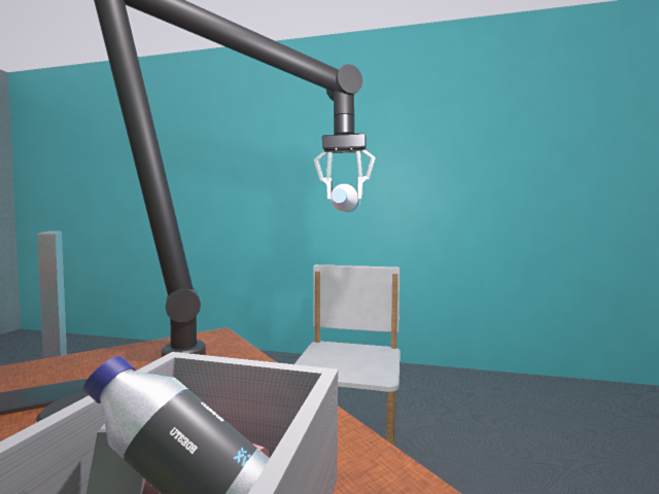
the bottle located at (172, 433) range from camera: 0.7 feet
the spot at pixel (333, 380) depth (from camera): 1.1 feet
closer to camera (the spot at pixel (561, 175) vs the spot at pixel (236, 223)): the spot at pixel (561, 175)
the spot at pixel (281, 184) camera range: 9.1 feet
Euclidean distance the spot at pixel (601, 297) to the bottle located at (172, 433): 9.4 feet
